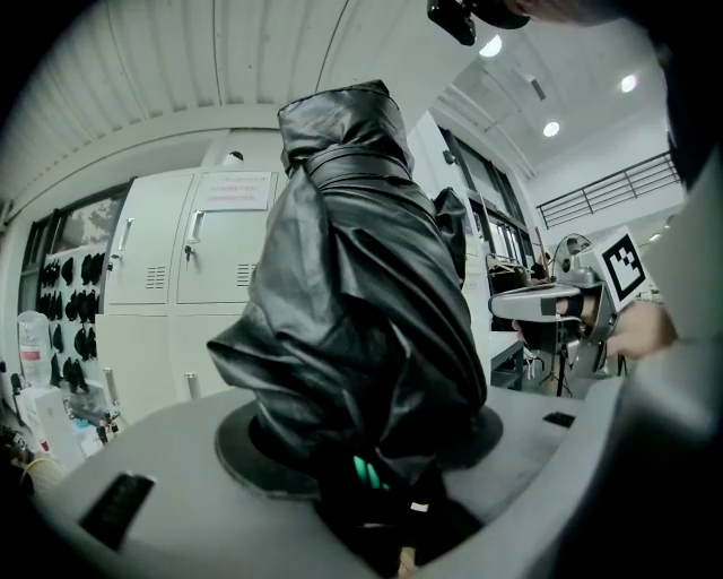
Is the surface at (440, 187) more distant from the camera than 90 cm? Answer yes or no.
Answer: Yes.
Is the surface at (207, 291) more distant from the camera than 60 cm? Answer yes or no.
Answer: No.
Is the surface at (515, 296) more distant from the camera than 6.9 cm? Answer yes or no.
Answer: Yes.
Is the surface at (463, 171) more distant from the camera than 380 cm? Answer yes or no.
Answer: No.
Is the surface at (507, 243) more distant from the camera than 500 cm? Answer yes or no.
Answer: No.
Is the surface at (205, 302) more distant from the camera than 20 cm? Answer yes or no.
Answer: Yes.
